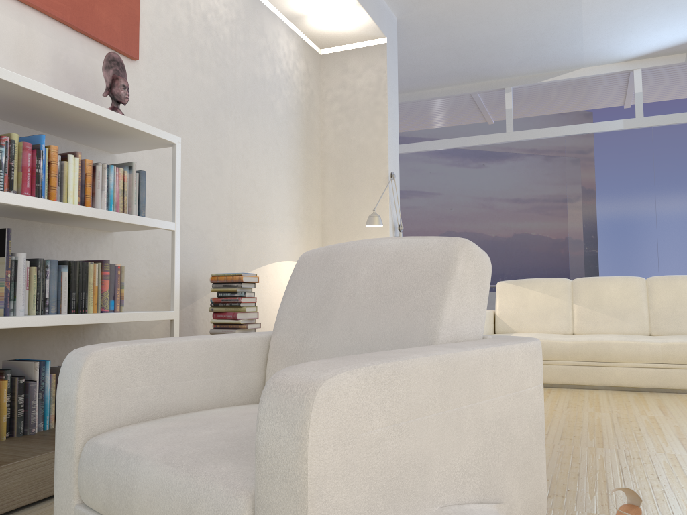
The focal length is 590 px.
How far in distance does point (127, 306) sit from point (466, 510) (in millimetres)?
2717

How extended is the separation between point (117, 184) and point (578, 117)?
1413cm

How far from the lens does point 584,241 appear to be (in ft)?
24.4

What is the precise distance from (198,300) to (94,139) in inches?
53.7

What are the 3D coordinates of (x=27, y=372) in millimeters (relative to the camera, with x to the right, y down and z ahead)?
(-1271, 463, 2396)

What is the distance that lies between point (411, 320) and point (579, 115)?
14.9m

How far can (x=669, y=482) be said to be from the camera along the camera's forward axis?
86.2 inches

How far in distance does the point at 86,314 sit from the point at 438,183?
1106cm

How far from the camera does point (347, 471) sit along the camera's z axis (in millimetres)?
938

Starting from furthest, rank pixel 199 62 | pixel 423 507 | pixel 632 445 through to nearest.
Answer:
1. pixel 199 62
2. pixel 632 445
3. pixel 423 507

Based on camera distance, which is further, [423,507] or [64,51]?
[64,51]

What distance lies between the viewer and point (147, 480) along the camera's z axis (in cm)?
116

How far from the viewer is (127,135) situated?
9.79ft

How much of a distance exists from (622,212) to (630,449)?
5275mm

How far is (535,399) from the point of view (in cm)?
146

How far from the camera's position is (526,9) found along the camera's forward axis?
236 inches

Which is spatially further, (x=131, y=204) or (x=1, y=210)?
(x=131, y=204)

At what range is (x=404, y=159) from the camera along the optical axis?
12.8 metres

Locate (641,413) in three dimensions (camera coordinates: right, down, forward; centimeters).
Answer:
(175, 92, 349)

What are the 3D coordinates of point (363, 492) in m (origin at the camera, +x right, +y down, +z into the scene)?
(0.03, 0.38, 0.96)

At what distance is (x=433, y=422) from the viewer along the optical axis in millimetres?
1116

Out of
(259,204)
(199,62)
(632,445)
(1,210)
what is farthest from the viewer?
(259,204)
